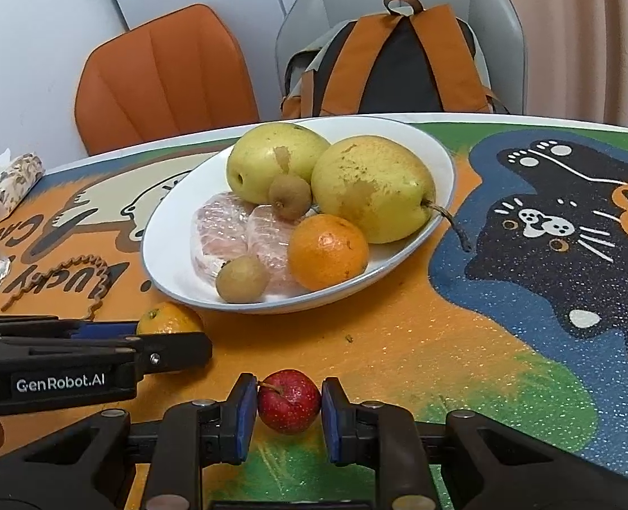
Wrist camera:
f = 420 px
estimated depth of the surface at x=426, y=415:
17.2 centimetres
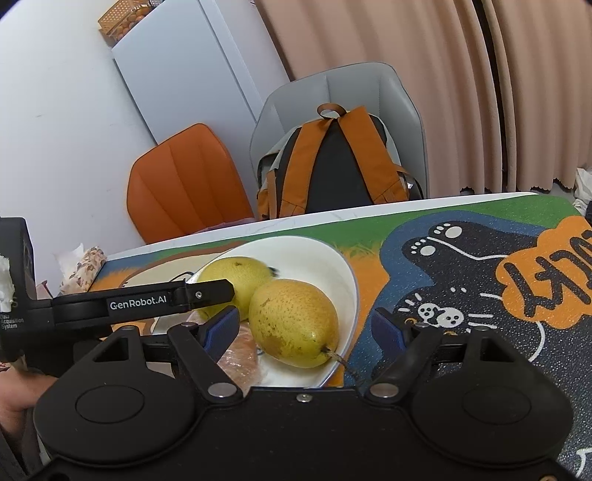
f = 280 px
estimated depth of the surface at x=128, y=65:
80.3 centimetres
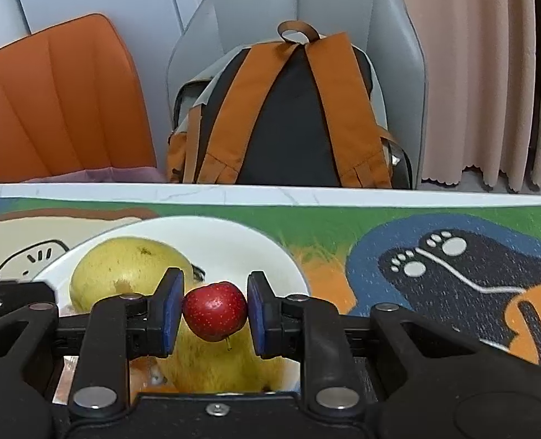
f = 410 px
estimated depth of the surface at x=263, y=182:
57.4 centimetres
